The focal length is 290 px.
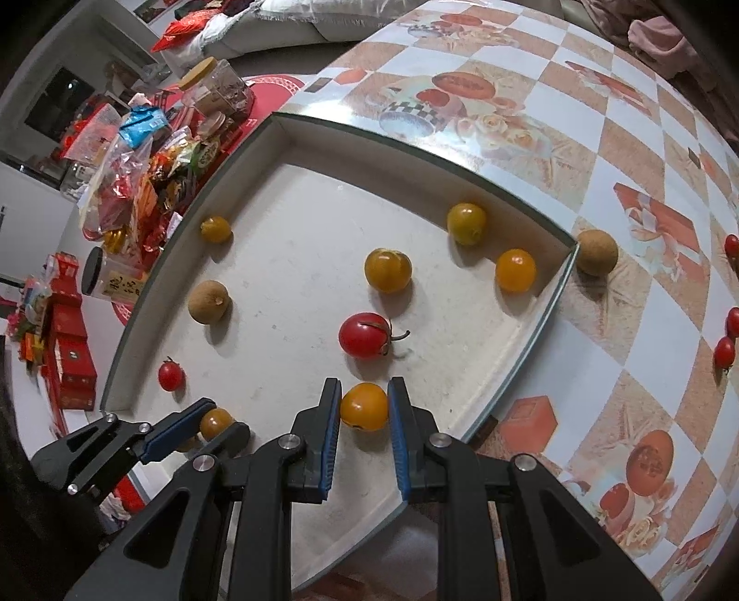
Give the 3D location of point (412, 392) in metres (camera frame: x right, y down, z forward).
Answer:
(0.024, 0.038, 0.134)

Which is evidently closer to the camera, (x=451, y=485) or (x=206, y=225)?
(x=451, y=485)

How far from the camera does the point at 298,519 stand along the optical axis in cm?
13.4

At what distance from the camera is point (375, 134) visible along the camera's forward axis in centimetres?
13.2

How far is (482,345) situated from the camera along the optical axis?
129 mm

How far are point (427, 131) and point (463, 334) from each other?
13.9cm

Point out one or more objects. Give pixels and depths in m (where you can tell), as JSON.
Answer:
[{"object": "orange tomato", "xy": [364, 407], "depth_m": 0.116}, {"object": "yellow-orange tomato", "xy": [388, 269], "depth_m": 0.128}, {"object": "stemmed red tomato", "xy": [364, 334], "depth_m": 0.125}, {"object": "checkered tablecloth", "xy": [601, 116]}]

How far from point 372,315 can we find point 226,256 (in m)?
0.123

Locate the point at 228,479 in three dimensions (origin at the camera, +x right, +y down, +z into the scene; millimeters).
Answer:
(-39, 48, 66)

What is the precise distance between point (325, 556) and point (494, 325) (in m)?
0.165

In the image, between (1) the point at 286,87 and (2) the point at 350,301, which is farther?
(1) the point at 286,87

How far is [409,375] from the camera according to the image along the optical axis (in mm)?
136

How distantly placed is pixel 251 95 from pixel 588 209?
0.765 metres

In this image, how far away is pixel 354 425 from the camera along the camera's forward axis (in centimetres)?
11.9

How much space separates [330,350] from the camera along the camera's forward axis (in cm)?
14.8

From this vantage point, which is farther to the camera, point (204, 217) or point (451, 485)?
point (204, 217)

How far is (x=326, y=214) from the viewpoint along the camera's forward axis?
16.6cm

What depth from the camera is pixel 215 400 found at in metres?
0.162
